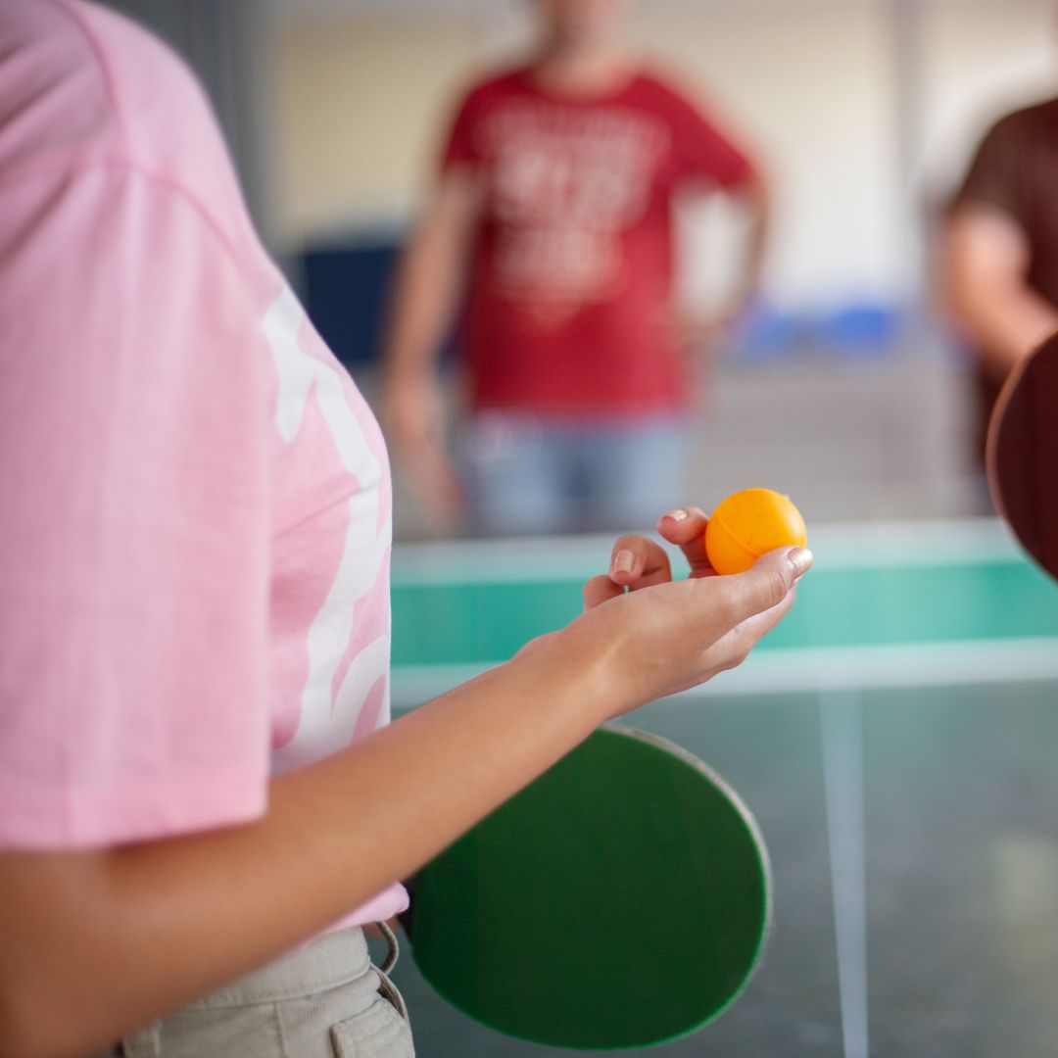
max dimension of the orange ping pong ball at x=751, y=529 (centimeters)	4.0
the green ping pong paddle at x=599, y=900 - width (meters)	0.153
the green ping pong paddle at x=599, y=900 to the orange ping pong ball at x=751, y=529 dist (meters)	0.171
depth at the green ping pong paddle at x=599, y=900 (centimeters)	91.5
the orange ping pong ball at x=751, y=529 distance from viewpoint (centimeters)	87.7
